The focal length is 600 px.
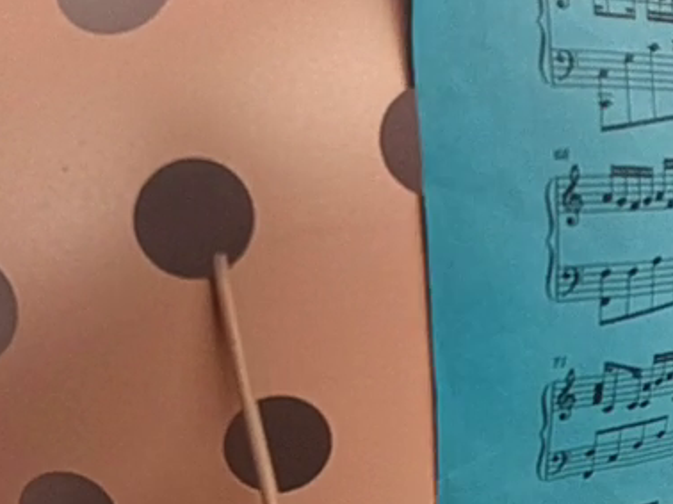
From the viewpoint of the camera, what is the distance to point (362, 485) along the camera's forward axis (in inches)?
4.32

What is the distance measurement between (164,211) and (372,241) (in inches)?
1.40

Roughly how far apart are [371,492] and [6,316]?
0.076 m

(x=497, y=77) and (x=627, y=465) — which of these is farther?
(x=627, y=465)

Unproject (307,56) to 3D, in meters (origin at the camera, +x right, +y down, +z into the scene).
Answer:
(-0.005, -0.033, 0.096)

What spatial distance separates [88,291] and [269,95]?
0.044m

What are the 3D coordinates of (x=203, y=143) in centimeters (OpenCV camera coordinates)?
(-2.1, -1.8, 9.6)

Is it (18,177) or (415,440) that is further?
(415,440)

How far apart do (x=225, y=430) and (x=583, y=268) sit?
73 mm

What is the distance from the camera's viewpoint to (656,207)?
0.105 metres

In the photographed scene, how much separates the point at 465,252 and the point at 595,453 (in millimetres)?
55

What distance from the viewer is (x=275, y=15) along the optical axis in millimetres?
94

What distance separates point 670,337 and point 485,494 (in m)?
0.051

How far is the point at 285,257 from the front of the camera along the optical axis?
3.98 inches

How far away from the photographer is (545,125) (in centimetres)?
10.0

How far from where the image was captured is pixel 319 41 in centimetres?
9.6

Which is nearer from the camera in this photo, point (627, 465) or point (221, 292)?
point (221, 292)

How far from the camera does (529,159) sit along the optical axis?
0.331ft

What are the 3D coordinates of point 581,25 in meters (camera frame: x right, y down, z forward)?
(0.043, -0.041, 0.097)

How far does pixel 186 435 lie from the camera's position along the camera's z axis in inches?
3.97

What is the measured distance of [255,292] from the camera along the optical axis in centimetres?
10.1
